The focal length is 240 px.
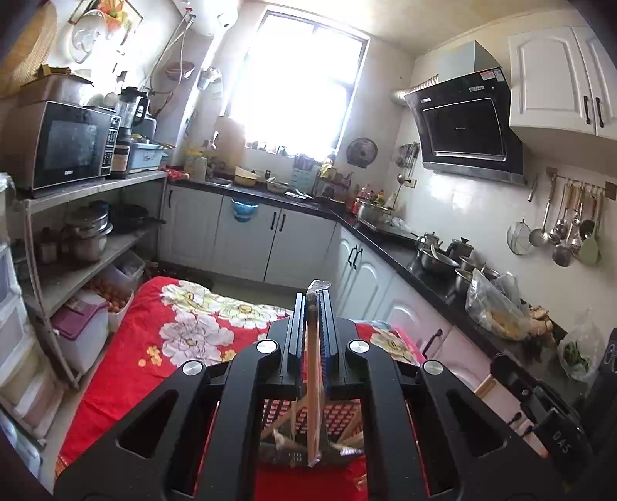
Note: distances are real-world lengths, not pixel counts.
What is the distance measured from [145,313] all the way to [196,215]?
1189 millimetres

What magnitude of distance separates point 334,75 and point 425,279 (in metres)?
2.131

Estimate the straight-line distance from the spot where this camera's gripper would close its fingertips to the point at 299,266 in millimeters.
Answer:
1638

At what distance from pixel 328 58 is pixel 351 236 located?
1.862 m

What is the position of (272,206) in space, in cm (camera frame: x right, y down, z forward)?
(-23.7, -26.4, 157.7)

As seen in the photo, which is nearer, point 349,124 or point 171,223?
point 171,223

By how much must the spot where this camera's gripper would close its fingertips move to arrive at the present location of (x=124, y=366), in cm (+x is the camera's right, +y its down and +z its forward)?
(-33.9, 18.8, 16.8)

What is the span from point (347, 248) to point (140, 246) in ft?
4.740

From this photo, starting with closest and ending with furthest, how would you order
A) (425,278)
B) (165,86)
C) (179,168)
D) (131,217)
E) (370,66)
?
1. (425,278)
2. (131,217)
3. (165,86)
4. (179,168)
5. (370,66)

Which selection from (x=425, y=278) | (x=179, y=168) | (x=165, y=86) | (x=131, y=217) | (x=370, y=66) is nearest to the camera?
(x=425, y=278)

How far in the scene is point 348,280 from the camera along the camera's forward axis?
4.534 ft

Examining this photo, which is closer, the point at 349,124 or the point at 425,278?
the point at 425,278

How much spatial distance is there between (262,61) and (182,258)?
1925mm

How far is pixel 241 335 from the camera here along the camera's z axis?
0.493 metres

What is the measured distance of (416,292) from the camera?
0.796m

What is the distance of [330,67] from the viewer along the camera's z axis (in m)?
1.873

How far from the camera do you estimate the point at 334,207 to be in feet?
6.397

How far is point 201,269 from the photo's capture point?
1643mm

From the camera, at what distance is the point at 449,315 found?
0.606 meters

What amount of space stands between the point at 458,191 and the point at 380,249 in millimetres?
761

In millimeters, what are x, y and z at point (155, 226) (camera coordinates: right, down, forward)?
(-984, -126, 1312)

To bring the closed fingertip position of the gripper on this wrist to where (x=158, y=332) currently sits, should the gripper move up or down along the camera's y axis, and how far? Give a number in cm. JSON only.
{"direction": "down", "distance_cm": 15.0}

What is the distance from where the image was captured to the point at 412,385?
62 mm

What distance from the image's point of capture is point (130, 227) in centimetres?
110.7

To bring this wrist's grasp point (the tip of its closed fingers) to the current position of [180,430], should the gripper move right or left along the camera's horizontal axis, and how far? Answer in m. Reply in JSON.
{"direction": "left", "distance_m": 0.032}

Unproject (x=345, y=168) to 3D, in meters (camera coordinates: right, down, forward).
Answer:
(0.347, -0.718, 2.102)
